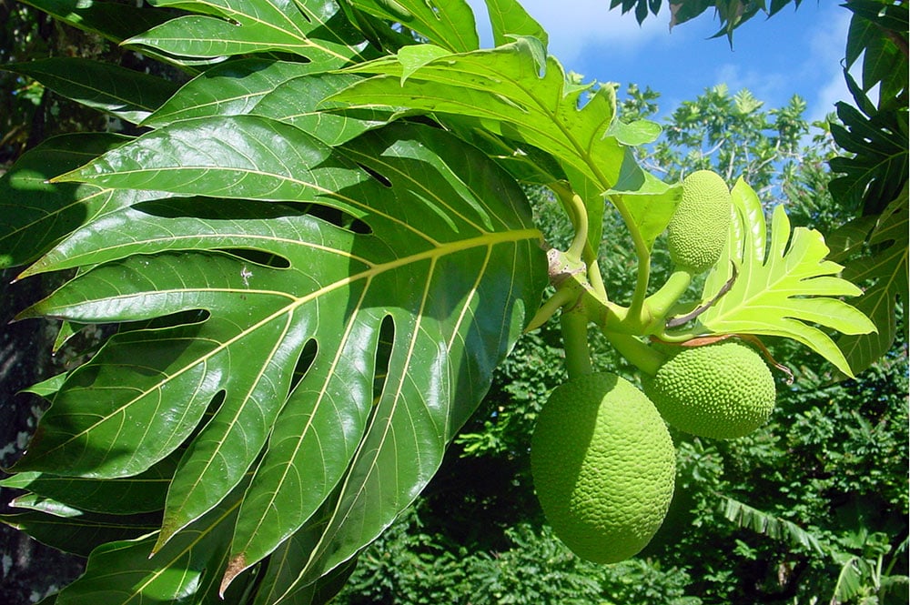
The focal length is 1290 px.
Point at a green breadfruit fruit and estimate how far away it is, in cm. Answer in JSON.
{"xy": [601, 467], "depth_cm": 108.7}
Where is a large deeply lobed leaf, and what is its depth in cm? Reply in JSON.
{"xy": [283, 308], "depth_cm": 98.4}
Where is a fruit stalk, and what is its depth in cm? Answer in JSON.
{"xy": [576, 341], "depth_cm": 118.0}
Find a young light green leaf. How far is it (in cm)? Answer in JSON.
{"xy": [512, 108], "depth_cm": 96.2}
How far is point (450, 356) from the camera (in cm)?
102.9
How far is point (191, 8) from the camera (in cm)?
114.0
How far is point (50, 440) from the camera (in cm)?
90.0
